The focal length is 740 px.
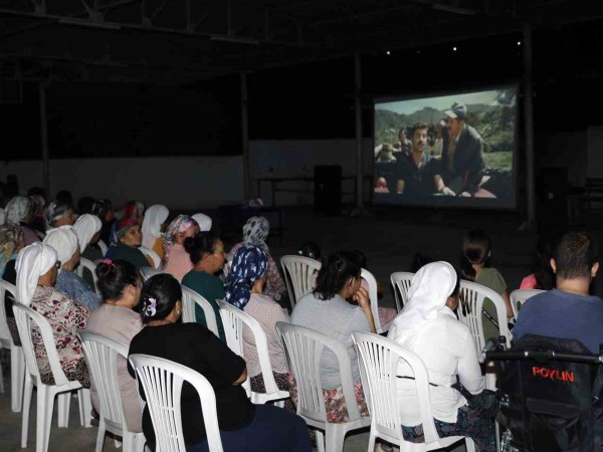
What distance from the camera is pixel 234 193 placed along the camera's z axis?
21.9 m

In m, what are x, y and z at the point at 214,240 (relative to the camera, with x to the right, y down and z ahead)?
(-0.51, 0.09, 4.37)

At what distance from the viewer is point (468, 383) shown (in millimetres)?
3052

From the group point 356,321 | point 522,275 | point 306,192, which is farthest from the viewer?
point 306,192

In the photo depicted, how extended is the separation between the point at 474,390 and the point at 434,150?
11457mm

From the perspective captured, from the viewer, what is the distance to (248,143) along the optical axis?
20.3 meters

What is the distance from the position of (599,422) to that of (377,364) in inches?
35.7

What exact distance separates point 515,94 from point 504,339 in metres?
10.8

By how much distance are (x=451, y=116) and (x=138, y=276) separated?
1093cm

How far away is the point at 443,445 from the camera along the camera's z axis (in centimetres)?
305

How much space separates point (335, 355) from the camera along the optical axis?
3.29m

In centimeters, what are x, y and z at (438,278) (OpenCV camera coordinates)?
(55, 21, 301)

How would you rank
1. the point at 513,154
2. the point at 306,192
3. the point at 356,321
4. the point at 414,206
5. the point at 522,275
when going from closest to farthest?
the point at 356,321 < the point at 522,275 < the point at 513,154 < the point at 414,206 < the point at 306,192

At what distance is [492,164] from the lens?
42.6ft

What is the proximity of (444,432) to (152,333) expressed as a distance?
4.12ft

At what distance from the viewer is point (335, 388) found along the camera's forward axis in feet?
10.9

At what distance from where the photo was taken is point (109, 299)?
3.55 meters

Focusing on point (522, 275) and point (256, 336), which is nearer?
point (256, 336)

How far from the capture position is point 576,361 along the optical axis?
2.31m

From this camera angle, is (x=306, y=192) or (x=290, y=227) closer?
(x=290, y=227)

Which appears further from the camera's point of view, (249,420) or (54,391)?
(54,391)

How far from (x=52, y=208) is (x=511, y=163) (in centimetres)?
869

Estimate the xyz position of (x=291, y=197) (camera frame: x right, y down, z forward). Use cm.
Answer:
(-28, -83, 2148)
